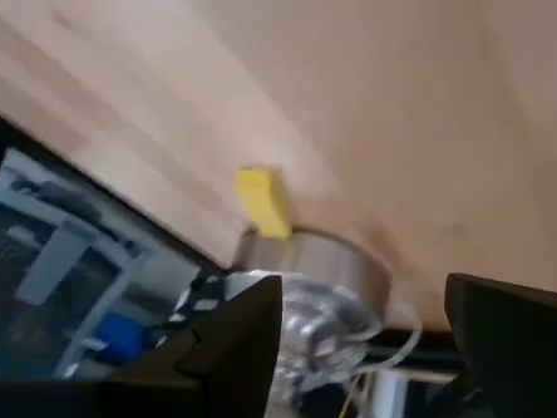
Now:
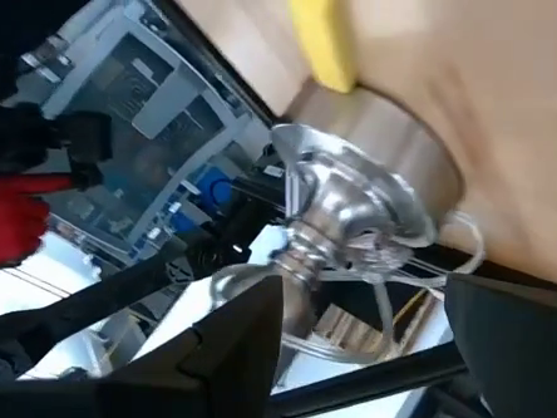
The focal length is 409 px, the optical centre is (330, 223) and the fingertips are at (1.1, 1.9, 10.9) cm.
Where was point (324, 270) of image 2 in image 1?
[302, 382]
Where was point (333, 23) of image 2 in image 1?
[274, 196]
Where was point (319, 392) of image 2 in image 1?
out of view
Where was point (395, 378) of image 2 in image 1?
out of view
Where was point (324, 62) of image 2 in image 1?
[268, 221]
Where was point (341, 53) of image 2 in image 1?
[282, 213]
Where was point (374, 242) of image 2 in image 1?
[334, 346]
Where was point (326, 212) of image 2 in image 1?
[291, 333]
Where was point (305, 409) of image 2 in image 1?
out of view
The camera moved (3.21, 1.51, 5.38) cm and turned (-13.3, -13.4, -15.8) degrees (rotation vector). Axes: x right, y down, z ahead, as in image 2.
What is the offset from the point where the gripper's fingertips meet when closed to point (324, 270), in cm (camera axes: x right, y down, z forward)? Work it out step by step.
Same point in image 1: (302, 382)
Lens distortion: small
With the camera's turn undone = (302, 382) rotated by (13.3, 13.4, 15.8) degrees = (369, 281)
Parallax in x = 369 - 324 = 45 px
Pixels from centre = 369 - 330 = 39 px
Depth = (focal length * move right - pixels from centre * move ahead) / parallax = (409 * 3.21 - 39 * 5.38) / 45 = (1312.89 - 209.82) / 45 = 1103.07 / 45 = 24.5 cm
Right of the camera = (x - centre x) * depth / focal length = (324 - 330) * 24.5 / 409 = -0.4 cm
Down from the camera = (y - centre y) * depth / focal length = (270 - 223) * 24.5 / 409 = 2.8 cm
From the fingertips = (right, down, depth) - fingertips = (-0.4, 2.8, 24.5) - (1.1, 1.9, 10.9) = (-1.5, 0.9, 13.6) cm
Would the fingertips close on that exact spot? no
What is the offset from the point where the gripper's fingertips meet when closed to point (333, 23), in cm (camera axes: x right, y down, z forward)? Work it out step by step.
Same point in image 1: (274, 196)
Lens distortion: small
With the camera's turn undone = (274, 196) rotated by (13.3, 13.4, 15.8) degrees = (392, 97)
Parallax in y = 97 - 23 = 74 px
Pixels from centre = 97 - 223 = -126 px
Depth = (focal length * move down - pixels from centre * move ahead) / parallax = (409 * 1.51 - (-126) * 5.38) / 74 = (617.59 - (-677.88)) / 74 = 1295.47 / 74 = 17.5 cm
Right of the camera = (x - centre x) * depth / focal length = (333 - 330) * 17.5 / 409 = 0.1 cm
Down from the camera = (y - centre y) * depth / focal length = (23 - 223) * 17.5 / 409 = -8.6 cm
From the fingertips = (right, down, depth) - fingertips = (0.1, -8.6, 17.5) - (1.1, 1.9, 10.9) = (-1.0, -10.5, 6.6) cm
Would the fingertips close on that exact spot? no
